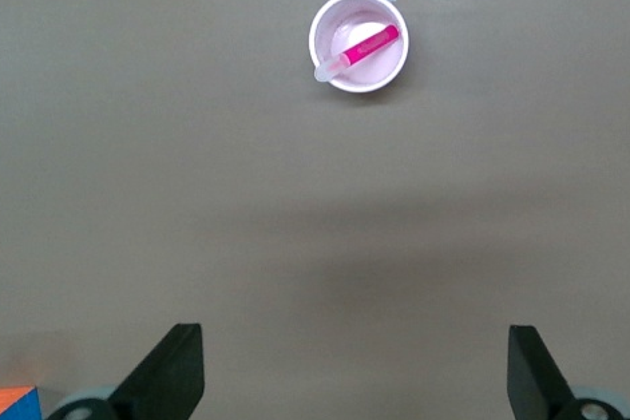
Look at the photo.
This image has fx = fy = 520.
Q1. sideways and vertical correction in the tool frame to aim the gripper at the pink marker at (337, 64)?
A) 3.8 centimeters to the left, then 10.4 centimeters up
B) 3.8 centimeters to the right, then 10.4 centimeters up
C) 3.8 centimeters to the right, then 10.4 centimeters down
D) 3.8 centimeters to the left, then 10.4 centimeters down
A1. A

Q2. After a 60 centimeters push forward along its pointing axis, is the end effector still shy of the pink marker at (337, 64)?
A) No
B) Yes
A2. A

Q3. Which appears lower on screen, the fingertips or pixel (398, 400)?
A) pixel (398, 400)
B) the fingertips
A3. A

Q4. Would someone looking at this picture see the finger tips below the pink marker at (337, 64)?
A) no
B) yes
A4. B

